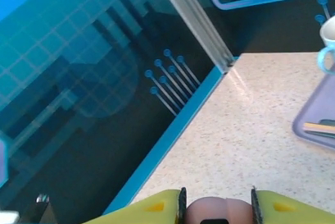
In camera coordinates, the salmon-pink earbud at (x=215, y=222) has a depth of 3.2 inches.
